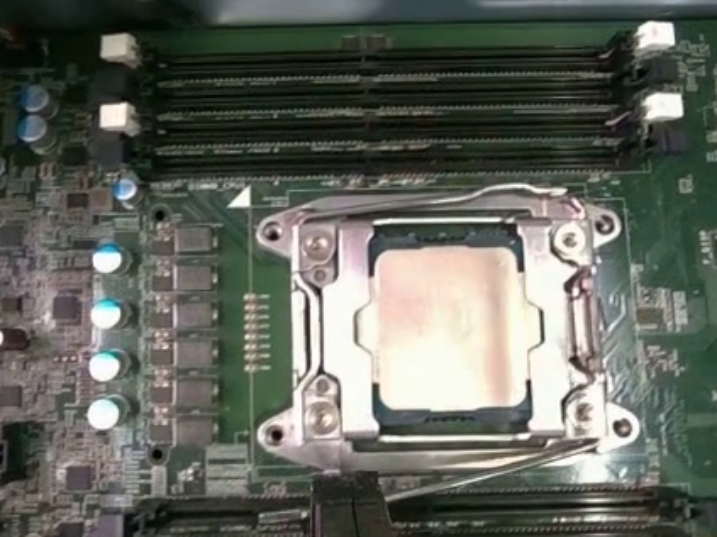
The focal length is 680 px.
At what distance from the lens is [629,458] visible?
188mm

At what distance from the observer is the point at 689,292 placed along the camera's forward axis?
7.71 inches

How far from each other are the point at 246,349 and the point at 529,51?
118 millimetres

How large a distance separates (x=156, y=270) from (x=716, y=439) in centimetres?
16.0

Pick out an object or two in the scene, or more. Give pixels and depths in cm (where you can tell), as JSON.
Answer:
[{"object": "thin silver cpu cover", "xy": [334, 326], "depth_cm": 18.1}, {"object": "small flat square cpu", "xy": [446, 329], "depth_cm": 18.1}, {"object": "thin wire locking levers", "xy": [494, 192]}]

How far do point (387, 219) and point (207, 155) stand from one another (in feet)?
0.177

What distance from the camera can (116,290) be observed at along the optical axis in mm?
184

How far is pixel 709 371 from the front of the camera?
0.635 ft

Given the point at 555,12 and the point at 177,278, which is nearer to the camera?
the point at 177,278

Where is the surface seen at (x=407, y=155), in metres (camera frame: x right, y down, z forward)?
(0.014, -0.032, 0.191)

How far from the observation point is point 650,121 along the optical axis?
18.6cm

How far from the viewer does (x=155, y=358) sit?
0.594ft

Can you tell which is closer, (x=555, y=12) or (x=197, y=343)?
(x=197, y=343)

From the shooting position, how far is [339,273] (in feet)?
0.601

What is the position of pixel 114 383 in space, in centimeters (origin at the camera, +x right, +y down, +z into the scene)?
(-6.7, 3.1, 18.0)

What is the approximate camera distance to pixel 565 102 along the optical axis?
0.650 ft

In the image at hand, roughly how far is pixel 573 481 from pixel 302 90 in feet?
0.428
